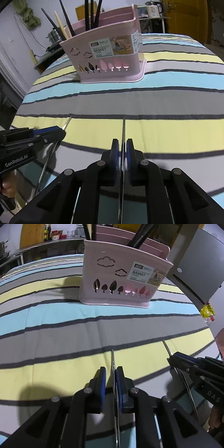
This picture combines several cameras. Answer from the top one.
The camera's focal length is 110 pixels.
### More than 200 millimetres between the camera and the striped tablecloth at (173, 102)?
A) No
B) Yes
A

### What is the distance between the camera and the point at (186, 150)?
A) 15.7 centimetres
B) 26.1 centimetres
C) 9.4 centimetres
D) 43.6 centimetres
C

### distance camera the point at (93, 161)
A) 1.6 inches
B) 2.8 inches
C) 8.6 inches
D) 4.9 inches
D

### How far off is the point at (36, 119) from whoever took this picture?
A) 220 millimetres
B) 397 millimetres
A

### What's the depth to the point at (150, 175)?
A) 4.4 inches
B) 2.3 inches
B

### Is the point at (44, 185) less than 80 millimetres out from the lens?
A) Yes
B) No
B

